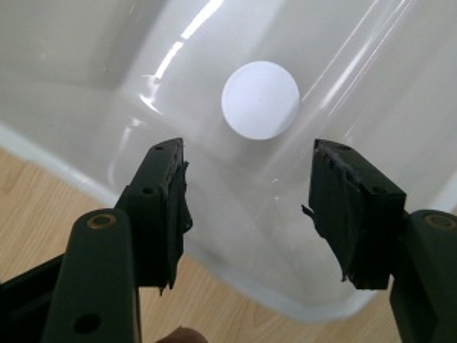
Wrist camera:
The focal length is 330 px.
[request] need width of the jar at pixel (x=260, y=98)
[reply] approximately 4.2 centimetres
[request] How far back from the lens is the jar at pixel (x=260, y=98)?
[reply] approximately 18.1 centimetres
